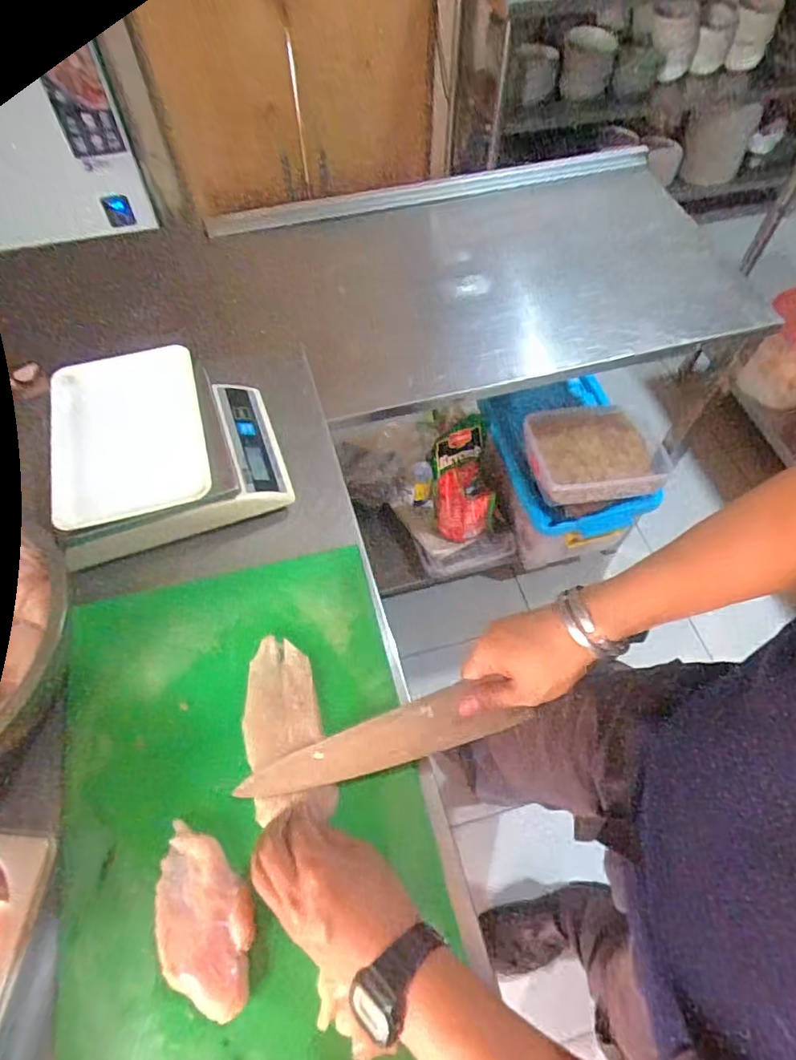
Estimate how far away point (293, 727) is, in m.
0.501
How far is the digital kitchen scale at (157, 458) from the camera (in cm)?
62.8
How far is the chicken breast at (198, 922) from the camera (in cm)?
44.3
